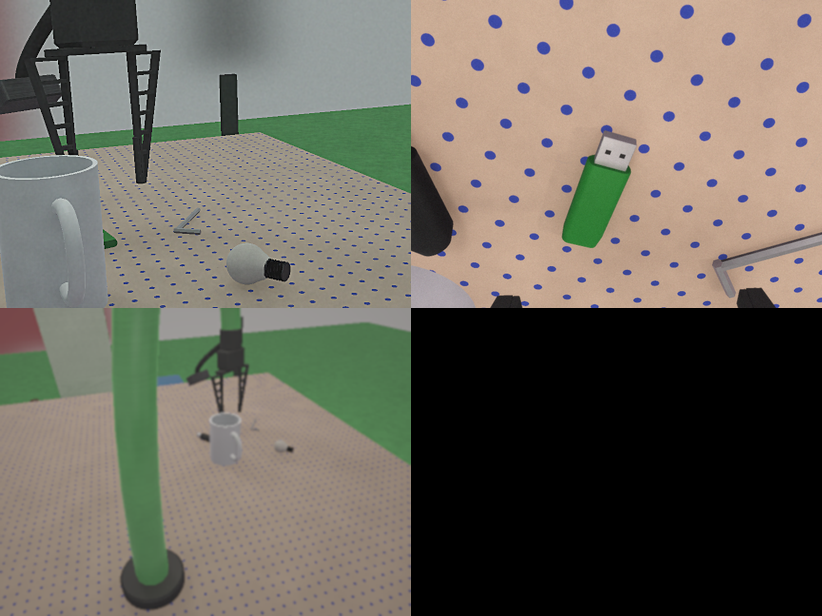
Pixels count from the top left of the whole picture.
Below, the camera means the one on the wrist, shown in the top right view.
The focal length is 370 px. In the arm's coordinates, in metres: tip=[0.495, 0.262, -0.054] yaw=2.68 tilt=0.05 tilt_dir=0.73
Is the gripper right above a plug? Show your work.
Plug: at (599, 190)
Spot straight below the gripper: (626, 203)
Offset right in the image ≈ -0.010 m
Offset up in the image ≈ 0.014 m
Image right, in the arm's axes = (cos(yaw), sin(yaw)) = (cos(2.68), sin(2.68)) = (-0.895, 0.445)
Image up, in the arm's axes = (-sin(yaw), cos(yaw)) = (-0.445, -0.895)
Move = offset right × image right + offset up × image up = -0.010 × (-0.895, 0.445) + 0.014 × (-0.445, -0.895) = (0.003, -0.017) m
New position = tip + move = (0.495, 0.262) + (0.003, -0.017) = (0.498, 0.245) m
Length of the move = √(0.003² + (-0.017)²) = 0.017 m
Lined up (within 0.02 m)? 0.017 < 0.02, so yes
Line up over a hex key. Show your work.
Hex key: at (769, 254)
Spot straight below the gripper: (626, 203)
Offset right in the image ≈ 0.062 m
Offset up in the image ≈ -0.027 m
Image right, in the arm's axes = (cos(yaw), sin(yaw)) = (cos(2.68), sin(2.68)) = (-0.895, 0.445)
Image up, in the arm's axes = (-sin(yaw), cos(yaw)) = (-0.445, -0.895)
Move = offset right × image right + offset up × image up = 0.062 × (-0.895, 0.445) + (-0.027) × (-0.445, -0.895) = (-0.043, 0.052) m
New position = tip + move = (0.495, 0.262) + (-0.043, 0.052) = (0.452, 0.314) m
Length of the move = √((-0.043)² + 0.052²) = 0.067 m
Lined up before the move (within 0.02 m)? 0.067 ≥ 0.02, so no
